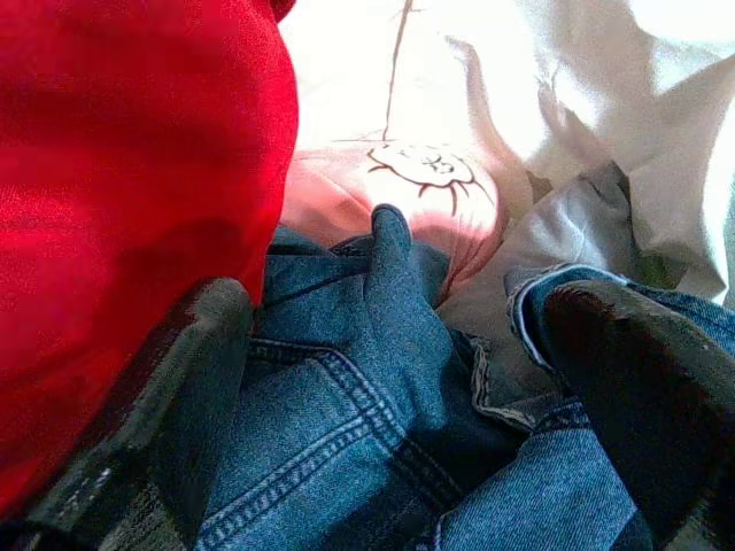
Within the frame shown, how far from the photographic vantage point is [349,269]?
8.08 inches

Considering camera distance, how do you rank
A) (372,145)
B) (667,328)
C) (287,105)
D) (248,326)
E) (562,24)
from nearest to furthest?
1. (667,328)
2. (248,326)
3. (287,105)
4. (562,24)
5. (372,145)

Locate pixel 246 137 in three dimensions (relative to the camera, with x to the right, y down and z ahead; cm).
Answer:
(-4.2, -4.6, 16.4)

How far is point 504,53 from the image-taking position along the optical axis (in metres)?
0.281

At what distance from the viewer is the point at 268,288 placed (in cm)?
20.0

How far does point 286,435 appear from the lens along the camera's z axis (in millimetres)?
155

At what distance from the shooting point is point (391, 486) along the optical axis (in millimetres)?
160

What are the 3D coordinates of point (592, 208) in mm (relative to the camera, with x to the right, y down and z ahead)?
(135, -35, 273)

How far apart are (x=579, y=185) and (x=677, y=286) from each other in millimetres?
83

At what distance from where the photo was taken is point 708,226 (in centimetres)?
20.6

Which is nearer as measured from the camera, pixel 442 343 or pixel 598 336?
pixel 598 336

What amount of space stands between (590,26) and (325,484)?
24.6cm

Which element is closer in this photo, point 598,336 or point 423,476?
point 598,336

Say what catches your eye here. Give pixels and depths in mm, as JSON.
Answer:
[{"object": "pink garment", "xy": [392, 183], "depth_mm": 309}]

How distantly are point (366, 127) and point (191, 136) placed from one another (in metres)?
0.234

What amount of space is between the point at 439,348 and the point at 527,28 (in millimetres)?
193

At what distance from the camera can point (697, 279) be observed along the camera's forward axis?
8.31 inches

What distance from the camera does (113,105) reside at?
126 mm
